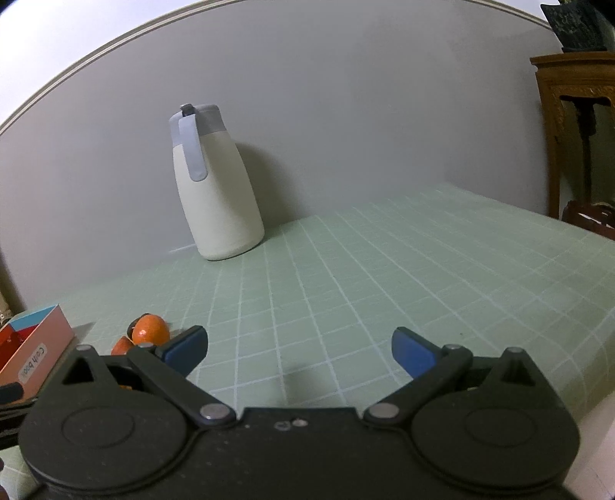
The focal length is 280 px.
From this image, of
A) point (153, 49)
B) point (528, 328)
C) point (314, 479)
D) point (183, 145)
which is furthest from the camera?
point (153, 49)

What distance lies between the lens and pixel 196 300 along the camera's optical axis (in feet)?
1.197

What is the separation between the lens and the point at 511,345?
158 millimetres

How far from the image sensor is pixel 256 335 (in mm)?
264

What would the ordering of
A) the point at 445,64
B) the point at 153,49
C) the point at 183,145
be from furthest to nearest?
the point at 445,64 → the point at 153,49 → the point at 183,145

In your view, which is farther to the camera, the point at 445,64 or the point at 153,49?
the point at 445,64

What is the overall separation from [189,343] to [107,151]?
62.1 cm

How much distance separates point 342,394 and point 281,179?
0.486 metres

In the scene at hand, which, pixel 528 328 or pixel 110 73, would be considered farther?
pixel 110 73

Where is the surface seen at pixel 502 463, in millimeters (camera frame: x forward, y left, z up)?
(33, -37, -38)

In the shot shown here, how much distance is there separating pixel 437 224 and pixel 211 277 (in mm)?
356

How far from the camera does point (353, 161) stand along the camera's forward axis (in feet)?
1.918

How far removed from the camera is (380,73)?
1.706 feet

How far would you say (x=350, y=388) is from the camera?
7.02 inches

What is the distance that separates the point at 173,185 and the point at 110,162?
0.173 metres

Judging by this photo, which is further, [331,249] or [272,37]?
[272,37]

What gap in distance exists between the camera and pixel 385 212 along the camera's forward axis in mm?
516

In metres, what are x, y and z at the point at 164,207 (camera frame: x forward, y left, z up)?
(0.568, 0.300, 0.118)

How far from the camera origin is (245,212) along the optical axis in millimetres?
476

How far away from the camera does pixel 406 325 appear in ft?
0.728

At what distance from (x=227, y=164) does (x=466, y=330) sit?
411 millimetres

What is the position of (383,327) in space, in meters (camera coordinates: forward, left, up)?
(0.228, -0.069, -0.055)

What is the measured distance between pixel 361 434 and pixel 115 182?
26.79 inches
